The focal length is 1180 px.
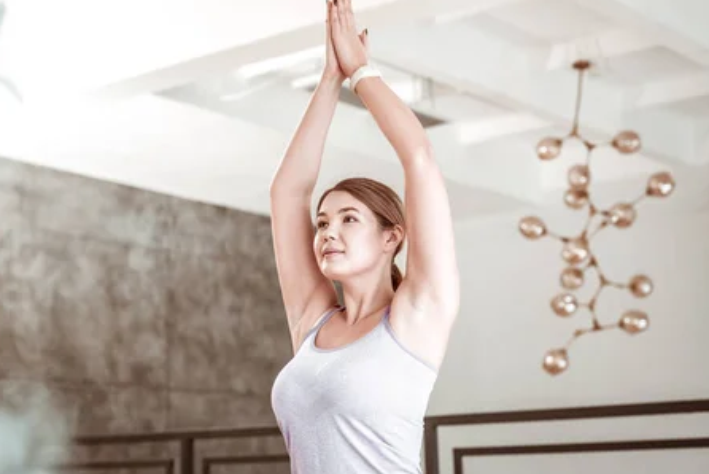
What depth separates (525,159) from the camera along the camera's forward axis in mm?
8619

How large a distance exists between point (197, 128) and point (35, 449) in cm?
202

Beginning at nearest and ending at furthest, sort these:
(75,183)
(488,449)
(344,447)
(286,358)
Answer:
(344,447)
(488,449)
(75,183)
(286,358)

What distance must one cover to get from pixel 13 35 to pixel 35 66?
0.17 m

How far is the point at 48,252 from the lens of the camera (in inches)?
275

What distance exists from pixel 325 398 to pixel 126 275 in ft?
20.4

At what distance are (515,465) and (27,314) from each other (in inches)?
154

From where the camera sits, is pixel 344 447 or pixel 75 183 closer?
pixel 344 447

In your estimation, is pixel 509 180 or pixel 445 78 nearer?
pixel 445 78

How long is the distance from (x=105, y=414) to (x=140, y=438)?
2014mm

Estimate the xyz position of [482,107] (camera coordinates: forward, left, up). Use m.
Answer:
(7.50, -0.81, 0.82)

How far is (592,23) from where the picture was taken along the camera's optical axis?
608cm

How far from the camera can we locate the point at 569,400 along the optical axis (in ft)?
28.4

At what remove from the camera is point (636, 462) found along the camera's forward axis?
27.3ft

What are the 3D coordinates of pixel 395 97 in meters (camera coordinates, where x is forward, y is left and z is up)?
(1.64, -0.06, 0.19)

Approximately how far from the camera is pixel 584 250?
20.1 feet

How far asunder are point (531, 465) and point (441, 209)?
7465 millimetres

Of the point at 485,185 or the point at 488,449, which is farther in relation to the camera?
the point at 485,185

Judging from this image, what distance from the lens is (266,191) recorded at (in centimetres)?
832

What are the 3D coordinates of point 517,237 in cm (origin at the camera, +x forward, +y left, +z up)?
(905, -125, -1)

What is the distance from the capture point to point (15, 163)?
686 cm

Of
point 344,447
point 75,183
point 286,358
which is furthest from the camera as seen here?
point 286,358

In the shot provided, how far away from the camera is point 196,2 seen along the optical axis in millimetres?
4828
